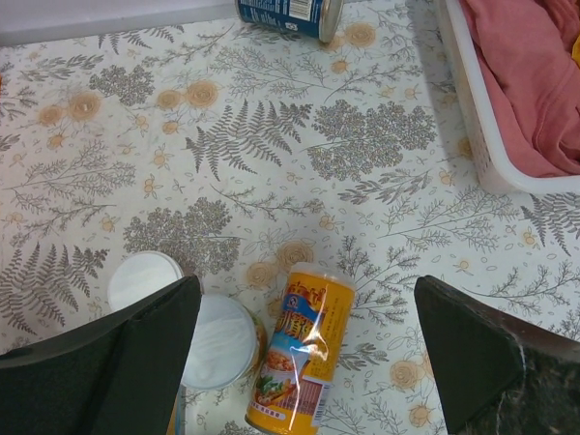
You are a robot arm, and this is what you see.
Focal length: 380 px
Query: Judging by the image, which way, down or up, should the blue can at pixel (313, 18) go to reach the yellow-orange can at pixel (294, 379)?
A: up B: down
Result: B
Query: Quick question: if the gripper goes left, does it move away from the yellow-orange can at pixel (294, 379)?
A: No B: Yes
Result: A
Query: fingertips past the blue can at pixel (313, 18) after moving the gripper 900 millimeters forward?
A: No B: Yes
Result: B
